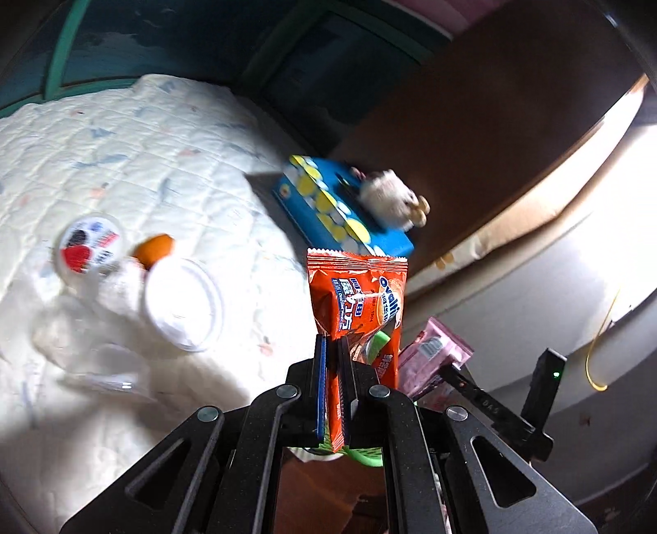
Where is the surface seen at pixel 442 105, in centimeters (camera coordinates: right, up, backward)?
(20.9, 31.6, -34.5)

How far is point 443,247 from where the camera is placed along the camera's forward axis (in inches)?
17.69

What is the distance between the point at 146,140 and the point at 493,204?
61.6 cm

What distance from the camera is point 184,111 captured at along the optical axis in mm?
391

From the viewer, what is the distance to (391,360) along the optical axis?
0.507 ft

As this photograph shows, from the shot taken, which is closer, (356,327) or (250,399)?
(356,327)

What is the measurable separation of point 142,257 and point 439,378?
376mm

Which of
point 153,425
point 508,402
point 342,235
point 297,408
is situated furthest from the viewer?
point 508,402

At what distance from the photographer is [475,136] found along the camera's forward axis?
342 millimetres

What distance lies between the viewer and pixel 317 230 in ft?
1.249

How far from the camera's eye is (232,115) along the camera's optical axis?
48.7 centimetres

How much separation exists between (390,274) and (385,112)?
41.5cm

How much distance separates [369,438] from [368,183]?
0.361 m

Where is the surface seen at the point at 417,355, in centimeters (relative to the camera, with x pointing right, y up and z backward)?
(11.5, -9.7, -29.9)

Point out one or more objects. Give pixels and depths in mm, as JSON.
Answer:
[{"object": "orange Ovaltine wrapper", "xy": [358, 300], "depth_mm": 130}]

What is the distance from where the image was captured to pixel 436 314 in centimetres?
75.6

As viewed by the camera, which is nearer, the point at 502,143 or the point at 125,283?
the point at 125,283

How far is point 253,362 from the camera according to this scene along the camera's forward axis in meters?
0.249
